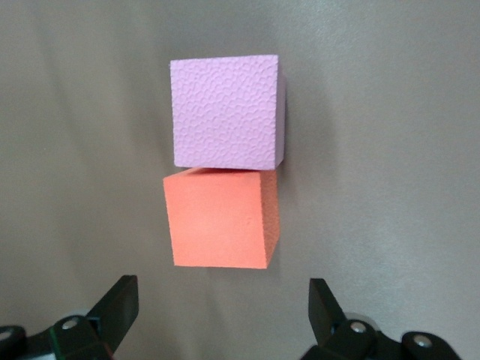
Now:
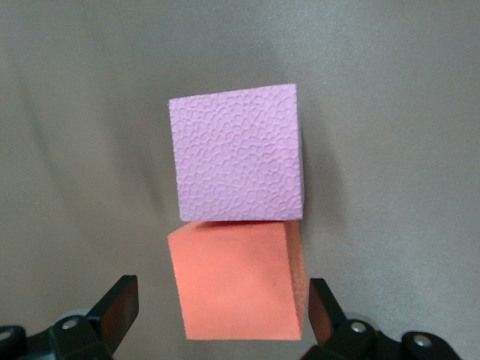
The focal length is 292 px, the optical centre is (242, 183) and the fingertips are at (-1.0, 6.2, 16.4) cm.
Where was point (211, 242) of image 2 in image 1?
[199, 185]
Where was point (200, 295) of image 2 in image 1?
[187, 230]
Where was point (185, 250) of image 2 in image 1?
[177, 192]
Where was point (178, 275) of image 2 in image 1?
[170, 212]
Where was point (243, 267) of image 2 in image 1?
[223, 207]
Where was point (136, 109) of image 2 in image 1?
[141, 67]
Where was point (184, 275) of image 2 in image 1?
[174, 212]
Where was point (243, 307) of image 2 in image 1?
[222, 241]
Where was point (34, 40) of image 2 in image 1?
out of view
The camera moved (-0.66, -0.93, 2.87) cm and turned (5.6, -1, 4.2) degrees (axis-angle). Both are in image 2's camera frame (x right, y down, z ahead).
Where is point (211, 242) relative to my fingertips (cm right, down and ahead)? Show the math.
Match in image 1: (199, 185)
Lens distortion: small
Corrected for the turn = (199, 185) rotated by (-5.6, 1, -4.2) degrees = (205, 217)
Parallax in y = 217 - 242 = -25 px
Pixels from centre = 217 - 183 = 34 px
Depth = (focal length × move down - pixels from centre × move ahead) / parallax = (292 × (-0.93) - 34 × 2.87) / (-25) = (-271.56 - 97.58) / (-25) = -369.14 / (-25) = 14.8 cm
Right of the camera = (x - centre x) × depth / focal length = (211 - 242) × 14.8 / 292 = -1.6 cm
Down from the camera = (y - centre y) × depth / focal length = (242 - 183) × 14.8 / 292 = 3.0 cm
From the fingertips = (right, down, depth) - fingertips = (-1.6, 3.0, 14.8) - (-1.0, 6.2, 16.4) = (-0.6, -3.2, -1.6) cm
Would the fingertips close on that exact spot? no
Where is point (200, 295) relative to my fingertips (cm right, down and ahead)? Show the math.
Match in image 1: (187, 230)
Lens distortion: small
Corrected for the turn = (187, 230) rotated by (-5.6, 1, -4.2) degrees = (196, 263)
Parallax in y = 263 - 295 = -32 px
Pixels from centre = 263 - 183 = 80 px
Depth = (focal length × move down - pixels from centre × move ahead) / parallax = (292 × (-0.93) - 80 × 2.87) / (-32) = (-271.56 - 229.6) / (-32) = -501.16 / (-32) = 15.7 cm
Right of the camera = (x - centre x) × depth / focal length = (200 - 242) × 15.7 / 292 = -2.3 cm
Down from the camera = (y - centre y) × depth / focal length = (295 - 183) × 15.7 / 292 = 6.0 cm
From the fingertips = (right, down, depth) - fingertips = (-2.3, 6.0, 15.7) - (-1.0, 6.2, 16.4) = (-1.3, -0.2, -0.7) cm
Would the fingertips close on that exact spot? yes
